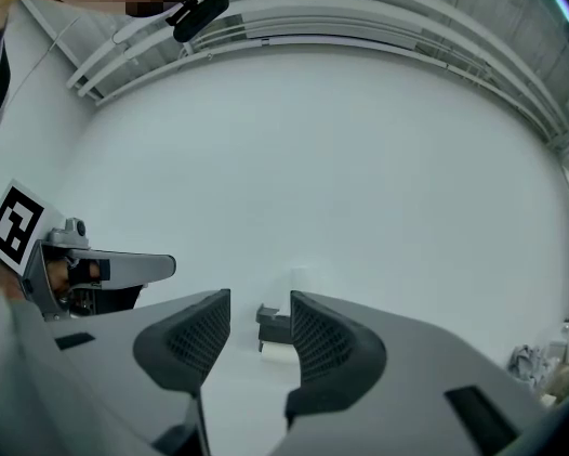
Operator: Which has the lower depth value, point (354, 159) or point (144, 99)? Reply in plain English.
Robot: Weighing point (354, 159) against point (144, 99) for camera distance, the nearer is point (354, 159).
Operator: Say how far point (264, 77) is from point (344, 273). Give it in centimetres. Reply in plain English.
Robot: As the crow flies, point (264, 77) to point (344, 273) is 96.0 cm.
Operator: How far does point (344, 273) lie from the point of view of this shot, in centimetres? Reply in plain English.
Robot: The camera's distance to point (344, 273) comes out to 41.9 cm.
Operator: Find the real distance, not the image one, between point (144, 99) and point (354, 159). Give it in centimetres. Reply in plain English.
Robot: Going straight from point (144, 99) to point (354, 159) covers 143.3 cm.
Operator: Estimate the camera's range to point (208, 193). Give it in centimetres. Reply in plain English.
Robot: Point (208, 193) sits 48.6 cm from the camera.
